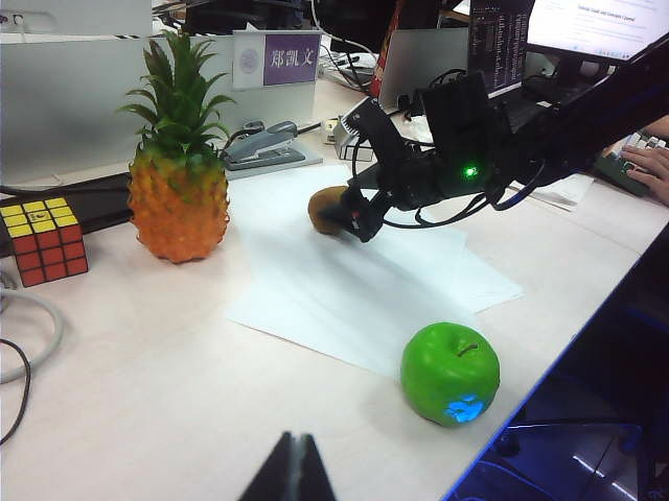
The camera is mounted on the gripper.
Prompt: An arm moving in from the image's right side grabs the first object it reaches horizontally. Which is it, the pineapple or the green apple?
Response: The green apple.

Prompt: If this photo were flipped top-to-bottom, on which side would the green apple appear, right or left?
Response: Right.

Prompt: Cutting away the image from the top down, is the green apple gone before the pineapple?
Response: No.

